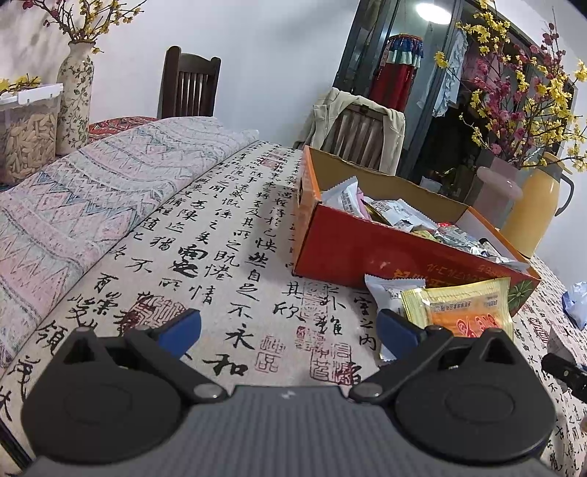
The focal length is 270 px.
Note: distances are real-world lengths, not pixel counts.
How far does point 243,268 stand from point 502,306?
10.84 inches

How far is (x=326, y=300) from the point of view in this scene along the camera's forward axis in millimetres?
225

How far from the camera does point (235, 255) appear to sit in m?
0.242

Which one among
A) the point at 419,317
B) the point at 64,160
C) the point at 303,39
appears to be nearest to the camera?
the point at 419,317

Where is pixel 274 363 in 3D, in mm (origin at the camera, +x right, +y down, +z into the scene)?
(-9, 75, 160)

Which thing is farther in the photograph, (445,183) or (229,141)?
(445,183)

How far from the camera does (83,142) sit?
344 mm

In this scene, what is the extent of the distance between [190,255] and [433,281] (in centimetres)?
22.5

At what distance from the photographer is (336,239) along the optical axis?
217 mm

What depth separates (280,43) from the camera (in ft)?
4.768

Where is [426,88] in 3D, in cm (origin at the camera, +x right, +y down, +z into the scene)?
(116.0, -131.2, 183.7)

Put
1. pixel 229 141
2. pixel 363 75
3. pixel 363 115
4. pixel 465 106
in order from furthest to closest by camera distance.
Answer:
1. pixel 465 106
2. pixel 363 75
3. pixel 363 115
4. pixel 229 141

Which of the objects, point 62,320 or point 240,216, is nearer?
point 62,320

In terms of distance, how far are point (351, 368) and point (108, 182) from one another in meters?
0.326

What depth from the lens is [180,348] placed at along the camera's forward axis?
0.347ft

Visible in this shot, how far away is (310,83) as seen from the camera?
167.4 centimetres

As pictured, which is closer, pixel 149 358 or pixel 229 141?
pixel 149 358

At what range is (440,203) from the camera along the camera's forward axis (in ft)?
1.406

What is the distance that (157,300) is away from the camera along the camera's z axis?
6.80 inches

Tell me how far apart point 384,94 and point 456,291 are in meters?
1.460

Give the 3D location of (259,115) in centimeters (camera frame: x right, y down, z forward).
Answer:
(-20.1, -85.8, 169.3)

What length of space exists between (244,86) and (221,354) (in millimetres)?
1783

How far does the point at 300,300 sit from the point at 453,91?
114.11 inches
